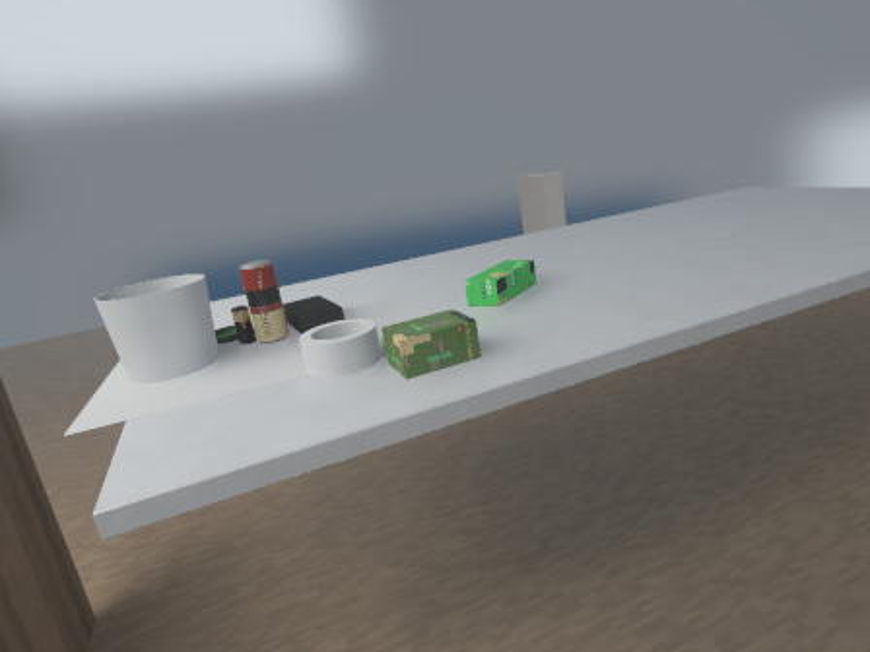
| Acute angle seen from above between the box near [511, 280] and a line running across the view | 55° |
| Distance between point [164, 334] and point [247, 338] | 15.5 centimetres |
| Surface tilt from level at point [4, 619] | 90° |
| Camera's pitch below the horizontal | 16° |
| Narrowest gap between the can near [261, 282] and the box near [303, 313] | 1.6 centimetres |
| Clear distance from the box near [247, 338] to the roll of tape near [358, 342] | 20.0 centimetres |
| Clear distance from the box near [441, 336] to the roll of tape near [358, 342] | 1.9 centimetres |
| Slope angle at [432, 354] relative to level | 90° |
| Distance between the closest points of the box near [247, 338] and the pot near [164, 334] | 3.6 centimetres |
